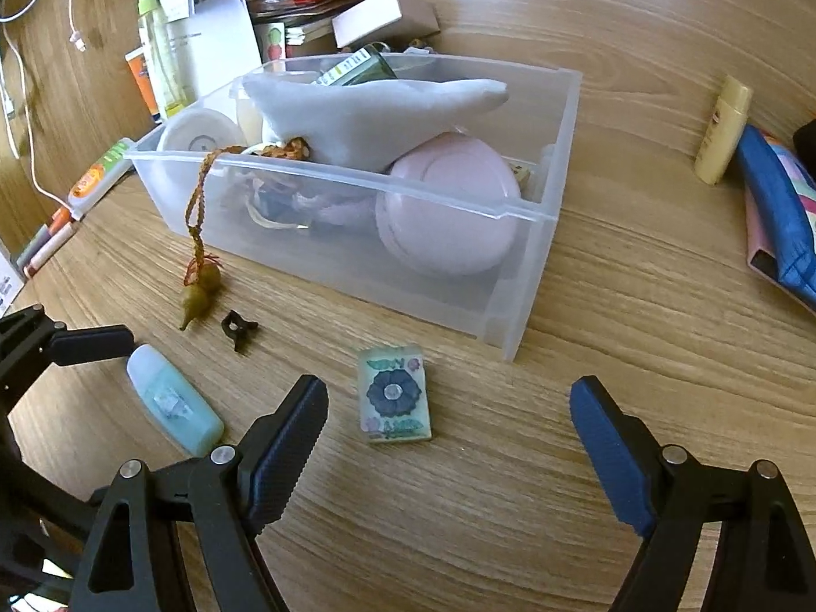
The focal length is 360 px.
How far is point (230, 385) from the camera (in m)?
0.137
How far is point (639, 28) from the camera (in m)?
0.218
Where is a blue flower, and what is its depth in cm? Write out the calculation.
Pixel: (394, 393)
Edges: (374, 408), (413, 378)
Span in pixels = √((413 - 374)² + (408 - 378)²) = 49 px
Real span ≈ 1.8 cm
Depth = focal length × real span / span in pixels = 360 × 1.8 / 49 = 13.2 cm
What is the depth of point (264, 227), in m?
0.150
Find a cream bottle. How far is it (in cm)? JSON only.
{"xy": [726, 126], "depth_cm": 20.5}
